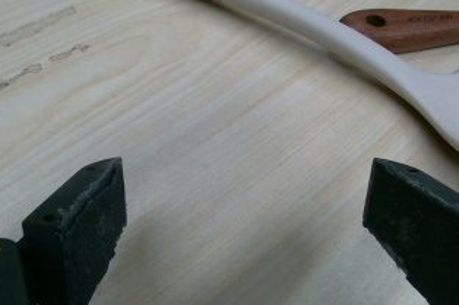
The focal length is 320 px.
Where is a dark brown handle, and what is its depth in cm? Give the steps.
Pixel: (405, 29)
Edge pixels: (434, 11), (434, 46)
Size in the image = 46 - 11 = 35 px
Actual size ≈ 1.7 cm
Depth = focal length × actual size / size in the image = 320 × 1.7 / 35 = 15.5 cm
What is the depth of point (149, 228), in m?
0.116
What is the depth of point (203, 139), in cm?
13.3
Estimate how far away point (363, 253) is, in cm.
11.7
